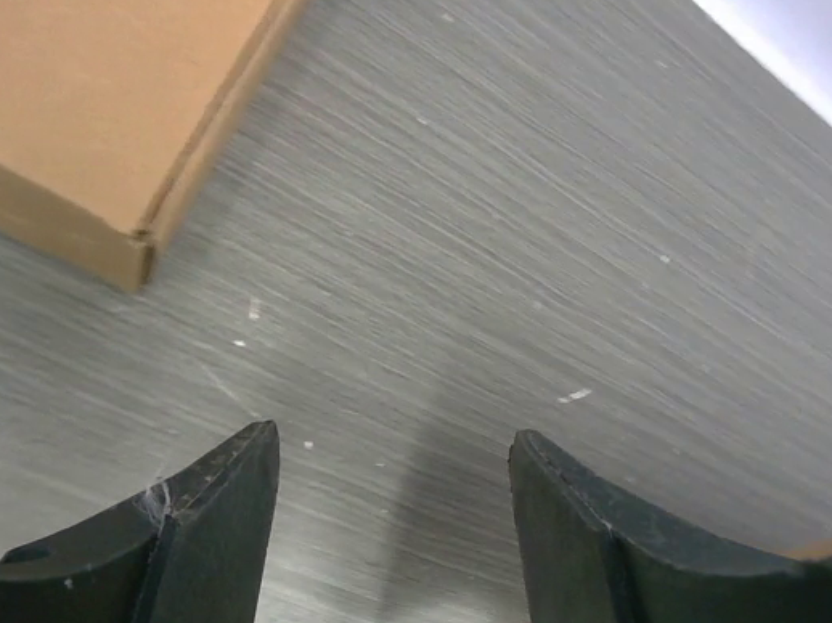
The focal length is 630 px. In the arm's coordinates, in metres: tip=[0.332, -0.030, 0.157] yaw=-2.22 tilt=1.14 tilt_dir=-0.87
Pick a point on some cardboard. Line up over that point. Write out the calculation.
Cardboard: pixel (63, 108)
Going straight down, the gripper lands at: (246, 457)
Offset right in the picture: about -0.084 m
Offset up in the picture: about 0.109 m
Picture right, in the arm's axes = (cos(yaw), sin(yaw)) = (cos(-2.22), sin(-2.22)) = (-0.605, -0.797)
Picture up, in the arm's axes = (-sin(yaw), cos(yaw)) = (0.797, -0.605)
Move = offset right * picture right + offset up * picture up = -0.084 * (-0.605, -0.797) + 0.109 * (0.797, -0.605) = (0.138, 0.001) m
New position = tip + move = (0.332, -0.030) + (0.138, 0.001) = (0.470, -0.029) m
Length of the move = sqrt(0.138^2 + 0.001^2) = 0.138 m
Lined up before moving (within 0.02 m)? 0.138 >= 0.02, so no
